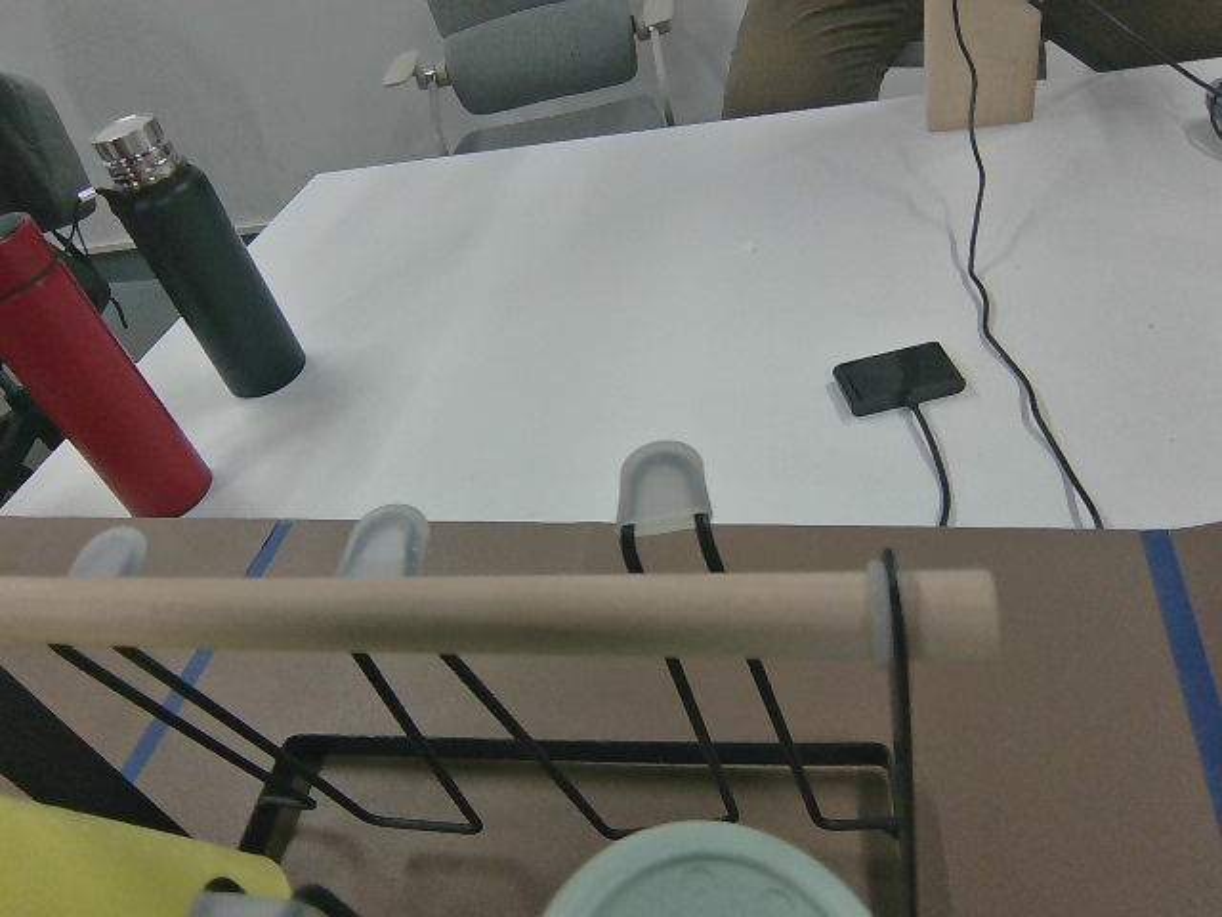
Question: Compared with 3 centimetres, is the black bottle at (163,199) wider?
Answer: Yes.

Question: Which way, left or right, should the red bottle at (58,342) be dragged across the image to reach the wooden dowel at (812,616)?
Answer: right

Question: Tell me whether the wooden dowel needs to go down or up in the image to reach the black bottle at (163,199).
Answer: up

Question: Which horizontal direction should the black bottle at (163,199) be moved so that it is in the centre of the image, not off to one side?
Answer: right

